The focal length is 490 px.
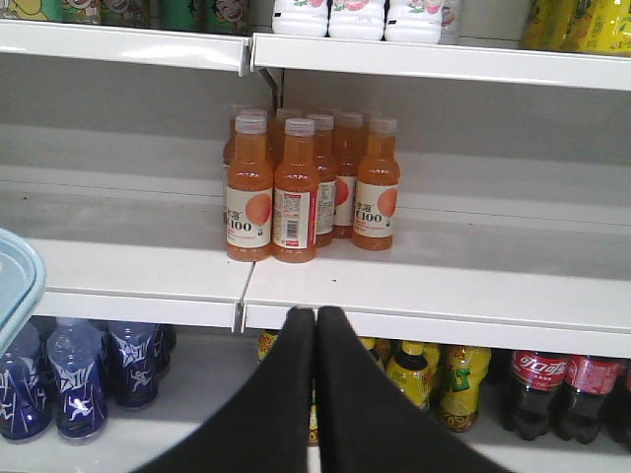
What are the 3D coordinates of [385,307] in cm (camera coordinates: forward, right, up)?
(58.7, 8.6, -10.5)

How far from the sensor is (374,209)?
0.721 m

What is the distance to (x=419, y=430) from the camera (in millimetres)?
69

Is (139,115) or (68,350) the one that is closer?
(68,350)

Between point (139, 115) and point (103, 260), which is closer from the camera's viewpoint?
point (103, 260)

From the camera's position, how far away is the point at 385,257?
2.374 feet

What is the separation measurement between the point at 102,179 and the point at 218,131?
0.757 feet

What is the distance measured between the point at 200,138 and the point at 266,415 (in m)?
0.828

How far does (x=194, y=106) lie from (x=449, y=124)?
0.437 m

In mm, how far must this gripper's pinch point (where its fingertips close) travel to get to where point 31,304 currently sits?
167

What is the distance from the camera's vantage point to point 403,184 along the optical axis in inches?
34.48

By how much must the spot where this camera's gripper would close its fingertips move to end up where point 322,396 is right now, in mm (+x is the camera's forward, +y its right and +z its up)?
(-26, 2, -4)

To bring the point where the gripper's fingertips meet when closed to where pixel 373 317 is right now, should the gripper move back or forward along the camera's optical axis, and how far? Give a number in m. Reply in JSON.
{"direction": "forward", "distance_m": 0.455}

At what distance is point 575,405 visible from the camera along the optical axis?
774mm

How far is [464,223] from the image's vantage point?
2.903 feet

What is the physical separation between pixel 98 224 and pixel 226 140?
0.826 ft

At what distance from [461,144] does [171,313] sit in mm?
559

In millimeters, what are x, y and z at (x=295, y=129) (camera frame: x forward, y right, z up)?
(633, -23, 119)

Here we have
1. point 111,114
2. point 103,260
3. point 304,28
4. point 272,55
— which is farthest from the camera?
point 111,114

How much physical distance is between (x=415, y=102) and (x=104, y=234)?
542 mm

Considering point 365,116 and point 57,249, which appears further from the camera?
point 365,116

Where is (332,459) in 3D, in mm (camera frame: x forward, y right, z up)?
(73, 3, -35)

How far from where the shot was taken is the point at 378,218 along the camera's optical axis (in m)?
0.725

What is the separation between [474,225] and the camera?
88.2 cm

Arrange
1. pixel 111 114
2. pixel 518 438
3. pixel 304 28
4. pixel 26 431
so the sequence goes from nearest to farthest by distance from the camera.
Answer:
pixel 304 28
pixel 26 431
pixel 518 438
pixel 111 114

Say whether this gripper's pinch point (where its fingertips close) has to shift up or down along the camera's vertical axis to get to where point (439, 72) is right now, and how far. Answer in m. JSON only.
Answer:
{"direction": "up", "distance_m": 0.173}

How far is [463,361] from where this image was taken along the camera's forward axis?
0.755 metres
